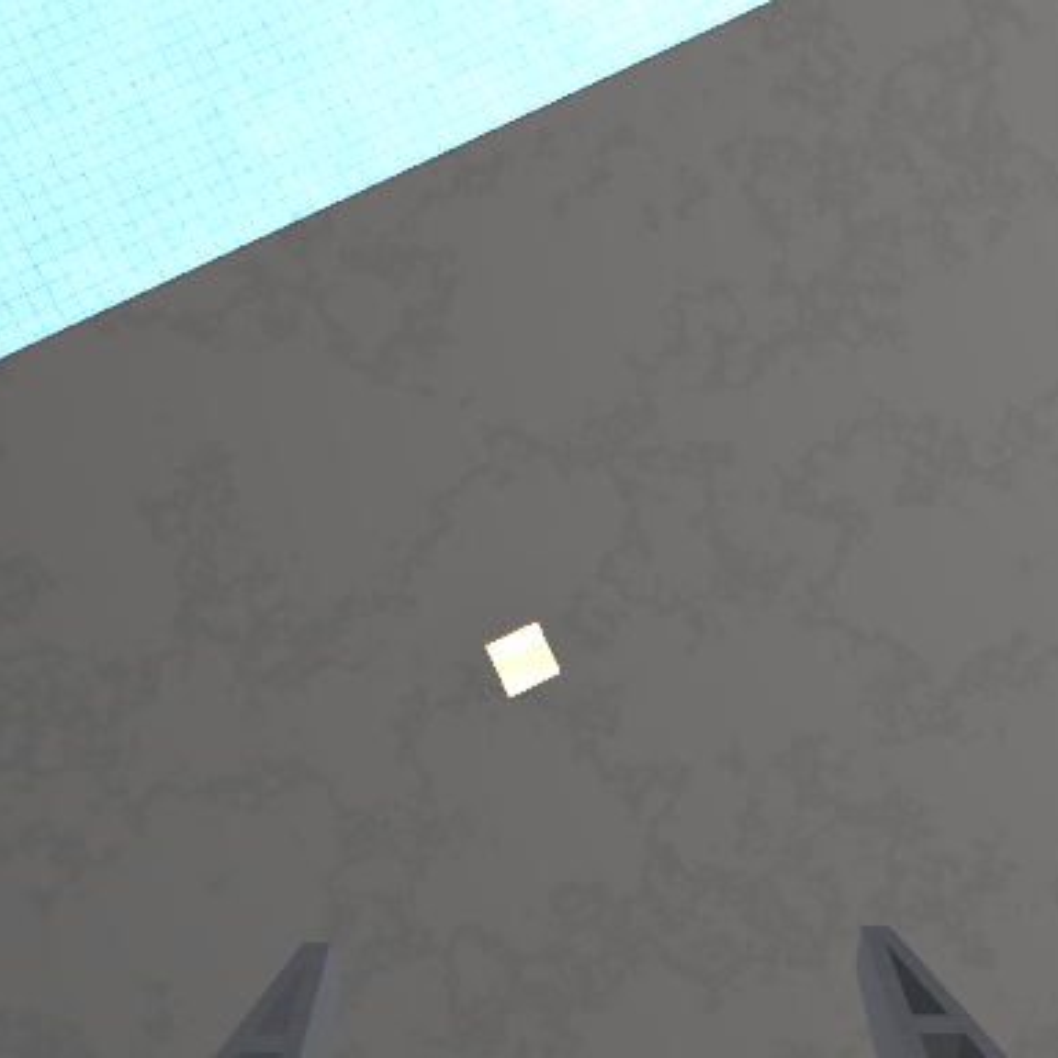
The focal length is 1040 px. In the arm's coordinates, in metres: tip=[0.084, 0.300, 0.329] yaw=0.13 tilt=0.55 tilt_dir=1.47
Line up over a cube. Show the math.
Cube: at (522, 657)
Where the gripper would land: (489, 687)
Gap right in the picture: about 0.013 m
Gap up in the picture: about 0.014 m
Picture right, in the arm's axes = (cos(yaw), sin(yaw)) = (cos(0.13), sin(0.13)) = (0.992, 0.130)
Picture up, in the arm's axes = (-sin(yaw), cos(yaw)) = (-0.130, 0.992)
Move = gap right * picture right + gap up * picture up = 0.013 * (0.992, 0.130) + 0.014 * (-0.130, 0.992) = (0.011, 0.016) m
Target = tip + move = (0.084, 0.300) + (0.011, 0.016) = (0.095, 0.316) m
Length of the move = sqrt(0.011^2 + 0.016^2) = 0.019 m
Lined up already (within 0.02 m)? 0.019 < 0.02, so yes
